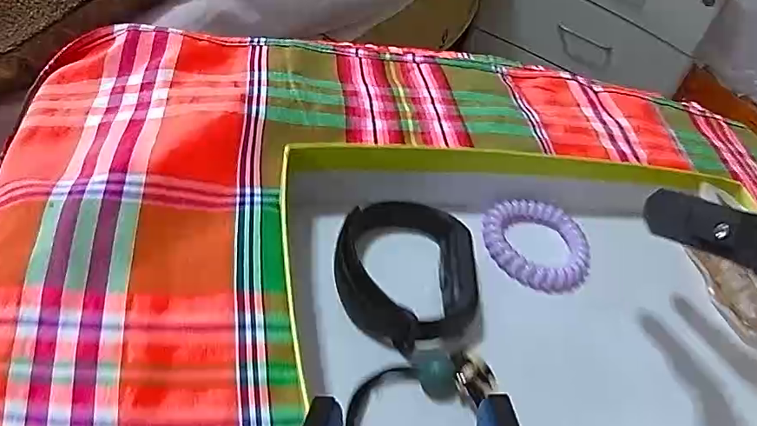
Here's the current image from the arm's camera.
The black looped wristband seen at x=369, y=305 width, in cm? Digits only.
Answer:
5.3
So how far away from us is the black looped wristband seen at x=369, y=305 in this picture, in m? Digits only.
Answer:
0.185
